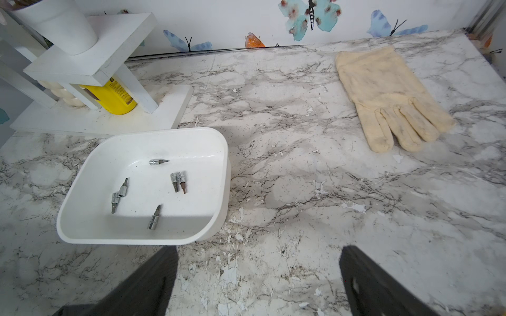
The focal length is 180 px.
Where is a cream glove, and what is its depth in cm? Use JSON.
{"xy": [396, 105], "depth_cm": 31.7}
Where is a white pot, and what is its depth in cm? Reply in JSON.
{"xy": [55, 18], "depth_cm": 22.2}
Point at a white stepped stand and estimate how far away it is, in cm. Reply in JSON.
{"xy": [88, 68], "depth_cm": 23.7}
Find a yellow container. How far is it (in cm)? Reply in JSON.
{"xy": [111, 95], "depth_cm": 35.6}
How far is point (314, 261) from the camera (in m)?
0.236
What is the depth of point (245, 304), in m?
0.225
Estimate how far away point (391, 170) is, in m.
0.277
